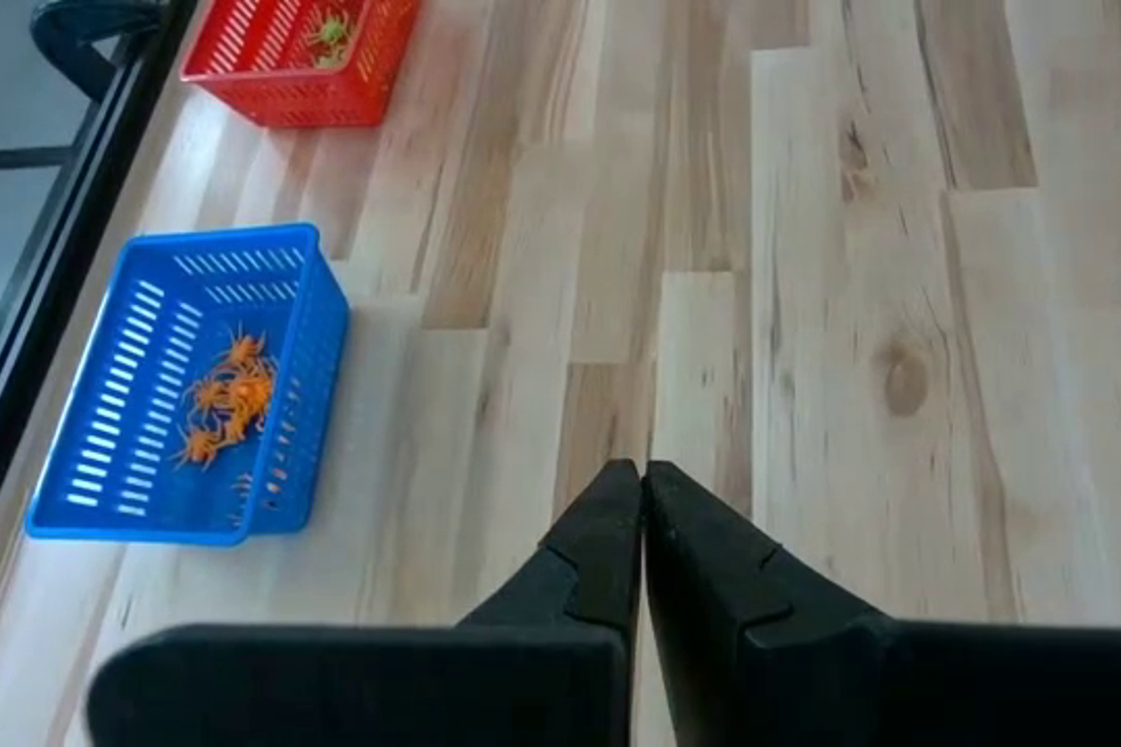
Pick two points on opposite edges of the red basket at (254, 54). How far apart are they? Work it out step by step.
Physical size ≈ 12.4 cm
Edges: (185, 63), (399, 63)
Size in the image = 399 − 185 = 214 px
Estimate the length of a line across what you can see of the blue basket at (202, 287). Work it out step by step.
Physical size ≈ 11.8 cm
Edges: (81, 362), (326, 412)
Size in the image = √((326 − 81)² + (412 − 362)²) = 250 px
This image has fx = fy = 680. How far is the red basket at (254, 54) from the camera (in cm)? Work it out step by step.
Depth = focal length × physical size / size in the image = 680 × 12.4 / 214 = 39.4 cm
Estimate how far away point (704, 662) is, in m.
0.071
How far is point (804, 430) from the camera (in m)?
0.296
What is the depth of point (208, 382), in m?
0.362
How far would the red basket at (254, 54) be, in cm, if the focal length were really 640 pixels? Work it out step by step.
Depth = focal length × physical size / size in the image = 640 × 12.4 / 214 = 37.1 cm
